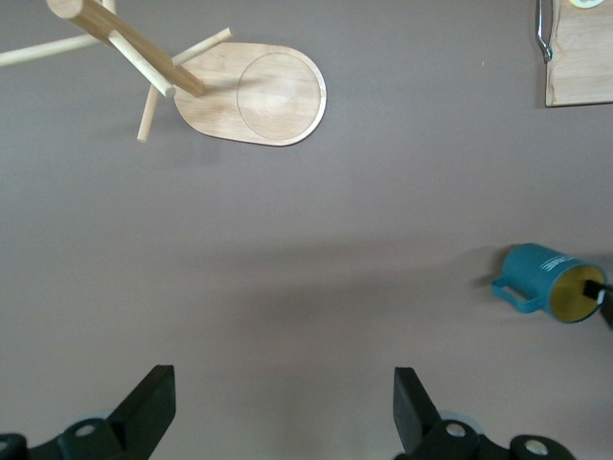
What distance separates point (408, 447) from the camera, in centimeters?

Depth: 13.1 cm.

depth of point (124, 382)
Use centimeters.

Roughly 62.3 cm.

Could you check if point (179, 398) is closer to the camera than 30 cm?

Nope

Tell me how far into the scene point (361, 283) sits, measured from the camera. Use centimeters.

Around 58.7 cm.

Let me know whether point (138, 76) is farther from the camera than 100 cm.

Nope

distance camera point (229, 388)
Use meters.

It's about 0.623 m away.

